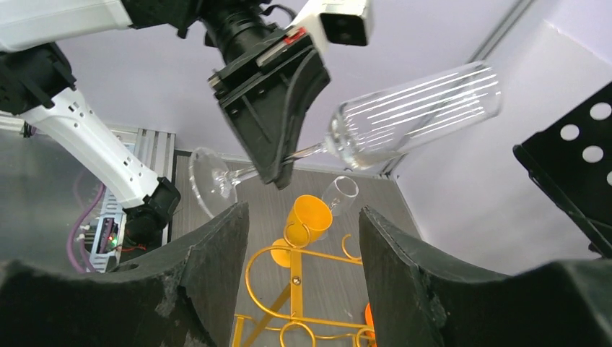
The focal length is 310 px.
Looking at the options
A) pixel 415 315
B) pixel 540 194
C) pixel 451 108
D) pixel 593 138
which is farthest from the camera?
pixel 540 194

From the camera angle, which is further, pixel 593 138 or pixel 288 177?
pixel 593 138

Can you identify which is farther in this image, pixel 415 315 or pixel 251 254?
pixel 251 254

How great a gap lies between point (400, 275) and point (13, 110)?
502mm

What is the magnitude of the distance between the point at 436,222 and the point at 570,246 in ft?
1.108

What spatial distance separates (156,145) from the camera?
31.18 inches

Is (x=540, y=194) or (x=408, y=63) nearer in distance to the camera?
(x=540, y=194)

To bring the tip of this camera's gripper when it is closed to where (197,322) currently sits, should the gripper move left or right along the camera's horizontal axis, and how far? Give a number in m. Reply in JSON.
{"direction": "left", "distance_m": 0.026}

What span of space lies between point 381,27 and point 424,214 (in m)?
0.568

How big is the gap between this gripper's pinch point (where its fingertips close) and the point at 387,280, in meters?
0.062

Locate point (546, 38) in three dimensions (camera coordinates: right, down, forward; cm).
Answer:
(55.0, -31.3, 71.1)

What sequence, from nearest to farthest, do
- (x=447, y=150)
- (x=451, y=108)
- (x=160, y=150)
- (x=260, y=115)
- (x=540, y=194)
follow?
(x=451, y=108)
(x=260, y=115)
(x=540, y=194)
(x=160, y=150)
(x=447, y=150)

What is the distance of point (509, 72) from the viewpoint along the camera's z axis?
0.780 meters

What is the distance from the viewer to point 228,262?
112 mm

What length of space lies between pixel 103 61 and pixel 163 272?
75.9 cm

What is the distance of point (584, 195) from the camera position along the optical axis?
0.441 metres

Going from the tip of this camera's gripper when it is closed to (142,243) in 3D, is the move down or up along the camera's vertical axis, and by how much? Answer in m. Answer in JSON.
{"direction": "down", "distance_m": 0.116}

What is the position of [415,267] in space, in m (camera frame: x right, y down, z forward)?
(0.026, 0.022, 0.074)

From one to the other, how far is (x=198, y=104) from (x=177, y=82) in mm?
75

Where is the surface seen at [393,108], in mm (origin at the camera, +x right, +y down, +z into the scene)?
(66, -51, 239)

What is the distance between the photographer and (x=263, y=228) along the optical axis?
2.469 ft

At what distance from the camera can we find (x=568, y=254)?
637mm

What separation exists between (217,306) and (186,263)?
0.030 metres

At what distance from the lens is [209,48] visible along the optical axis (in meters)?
0.684

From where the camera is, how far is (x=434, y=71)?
33.84 inches

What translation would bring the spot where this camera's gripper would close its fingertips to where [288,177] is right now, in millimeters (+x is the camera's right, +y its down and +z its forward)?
(-14, -14, 130)

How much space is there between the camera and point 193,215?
27.72 inches
